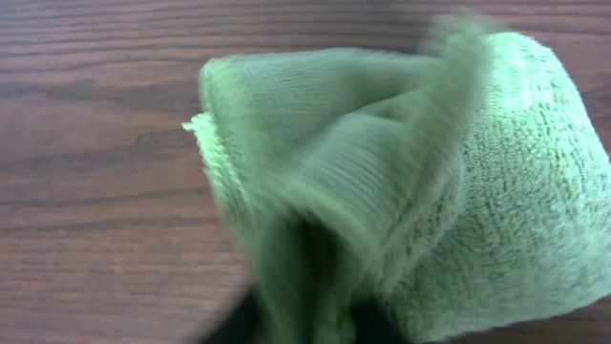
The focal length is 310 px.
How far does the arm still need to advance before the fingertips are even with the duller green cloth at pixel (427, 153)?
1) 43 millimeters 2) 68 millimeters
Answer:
1) 43 millimeters
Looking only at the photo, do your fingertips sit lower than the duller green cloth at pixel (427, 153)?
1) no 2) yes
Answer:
2) yes
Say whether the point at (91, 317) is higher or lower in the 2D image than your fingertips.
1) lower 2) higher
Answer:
1) lower
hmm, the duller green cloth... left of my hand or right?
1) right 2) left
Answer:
1) right
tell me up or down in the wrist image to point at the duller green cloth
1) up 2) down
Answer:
1) up
